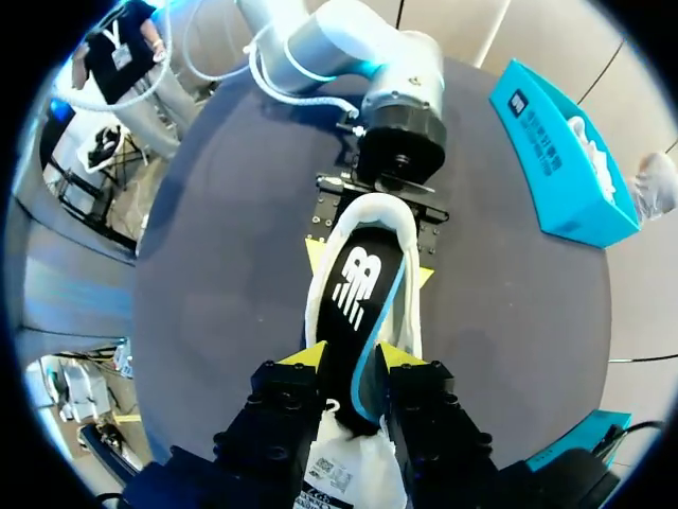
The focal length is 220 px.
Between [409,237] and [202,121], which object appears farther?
[202,121]

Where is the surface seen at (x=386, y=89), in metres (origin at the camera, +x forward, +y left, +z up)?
(0.184, -0.034, 0.182)

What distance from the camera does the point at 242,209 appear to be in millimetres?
249

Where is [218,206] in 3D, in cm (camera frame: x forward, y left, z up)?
(24.9, 17.8, 7.2)

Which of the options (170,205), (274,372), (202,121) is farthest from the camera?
(202,121)

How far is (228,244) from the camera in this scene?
0.237m

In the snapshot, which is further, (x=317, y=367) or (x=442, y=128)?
(x=442, y=128)

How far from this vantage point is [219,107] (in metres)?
0.304

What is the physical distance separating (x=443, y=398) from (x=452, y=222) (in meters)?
0.237

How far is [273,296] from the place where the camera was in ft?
0.742

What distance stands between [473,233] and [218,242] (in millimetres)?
321

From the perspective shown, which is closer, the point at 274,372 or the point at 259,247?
the point at 274,372

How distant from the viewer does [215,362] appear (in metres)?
0.202

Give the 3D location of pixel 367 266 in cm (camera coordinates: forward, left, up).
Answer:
(15.3, -0.9, -0.4)

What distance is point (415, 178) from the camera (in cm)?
19.2

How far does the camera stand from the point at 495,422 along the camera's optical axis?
0.196 meters

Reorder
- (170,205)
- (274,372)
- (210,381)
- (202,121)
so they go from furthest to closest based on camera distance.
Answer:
(202,121), (170,205), (210,381), (274,372)

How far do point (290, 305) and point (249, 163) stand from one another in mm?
205

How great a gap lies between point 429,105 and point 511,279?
0.239 metres

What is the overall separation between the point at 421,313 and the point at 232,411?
0.250 m

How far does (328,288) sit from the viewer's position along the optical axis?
15.5 cm

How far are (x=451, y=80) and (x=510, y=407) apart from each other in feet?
2.174

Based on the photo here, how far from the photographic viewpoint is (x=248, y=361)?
20.7cm
